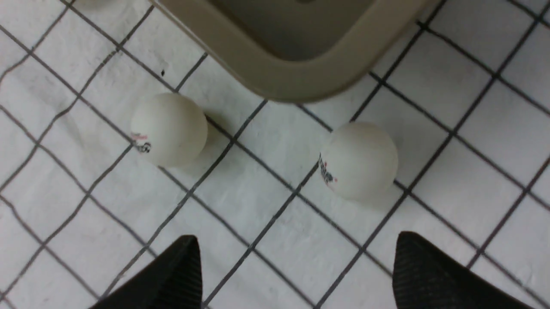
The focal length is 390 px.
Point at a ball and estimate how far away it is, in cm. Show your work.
Location: (169, 127)
Edge pixels: (131, 130), (207, 130)
Size in the image = 207 - 131 = 76 px
True size ≈ 3.9 cm
Distance from the camera = focal length · true size / size in the image = 390 · 3.9 / 76 = 20.0 cm
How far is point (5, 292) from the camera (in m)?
0.234
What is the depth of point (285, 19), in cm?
23.8
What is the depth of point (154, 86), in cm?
24.1
